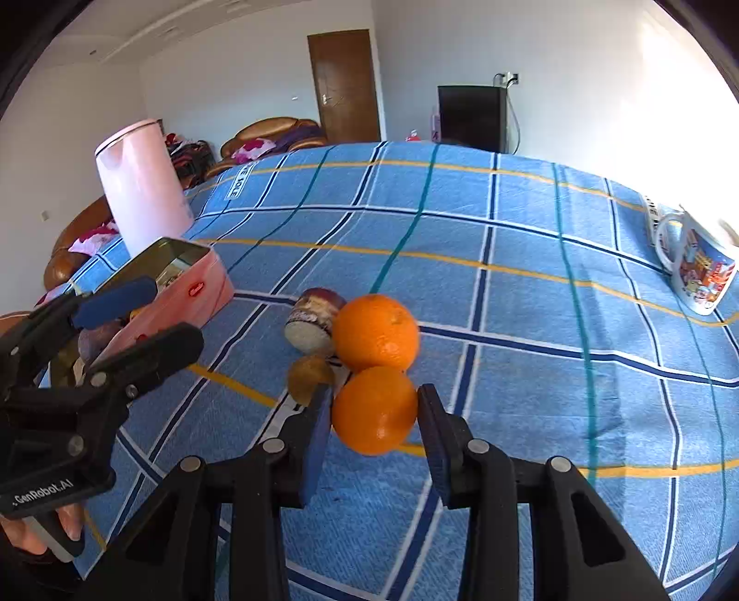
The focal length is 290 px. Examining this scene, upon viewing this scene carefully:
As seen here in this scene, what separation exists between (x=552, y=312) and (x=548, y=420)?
0.085m

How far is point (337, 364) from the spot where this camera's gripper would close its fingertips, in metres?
0.043

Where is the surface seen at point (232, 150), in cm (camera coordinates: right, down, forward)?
(-180.6, -216.4, 285.1)

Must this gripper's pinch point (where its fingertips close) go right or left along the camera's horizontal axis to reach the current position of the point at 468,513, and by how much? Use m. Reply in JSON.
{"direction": "right", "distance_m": 0.041}

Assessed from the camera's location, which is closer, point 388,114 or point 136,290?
point 136,290

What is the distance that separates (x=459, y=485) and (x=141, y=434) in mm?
194

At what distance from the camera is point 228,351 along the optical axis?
17.9 centimetres

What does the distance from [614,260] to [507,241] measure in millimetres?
128

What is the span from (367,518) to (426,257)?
0.196m

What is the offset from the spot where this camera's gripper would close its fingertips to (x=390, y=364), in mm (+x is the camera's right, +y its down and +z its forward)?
(7, -14, 7)

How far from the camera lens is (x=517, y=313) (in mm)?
178

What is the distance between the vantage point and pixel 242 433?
0.445ft

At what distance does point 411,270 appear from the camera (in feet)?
0.732

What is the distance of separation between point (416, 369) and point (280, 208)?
0.974 ft

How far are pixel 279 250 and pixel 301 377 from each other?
0.569 feet

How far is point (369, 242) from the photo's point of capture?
10.28 inches

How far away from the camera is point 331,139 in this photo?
357.5 cm

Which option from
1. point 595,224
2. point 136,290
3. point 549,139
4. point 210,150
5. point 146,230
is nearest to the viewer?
point 136,290

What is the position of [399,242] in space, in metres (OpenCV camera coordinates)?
(0.025, -0.071, 0.255)

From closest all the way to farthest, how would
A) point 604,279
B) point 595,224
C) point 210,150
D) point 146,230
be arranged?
point 604,279 → point 595,224 → point 146,230 → point 210,150

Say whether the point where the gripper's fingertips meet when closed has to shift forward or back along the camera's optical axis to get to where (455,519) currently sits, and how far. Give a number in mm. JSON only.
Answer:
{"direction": "back", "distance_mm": 32}

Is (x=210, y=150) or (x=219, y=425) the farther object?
(x=210, y=150)

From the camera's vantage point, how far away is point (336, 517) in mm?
104

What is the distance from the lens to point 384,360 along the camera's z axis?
0.446ft

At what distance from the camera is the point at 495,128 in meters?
1.135

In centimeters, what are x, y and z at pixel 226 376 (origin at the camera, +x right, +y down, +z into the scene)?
(-9.5, 3.7, 16.4)

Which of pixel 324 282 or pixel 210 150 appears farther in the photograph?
pixel 210 150
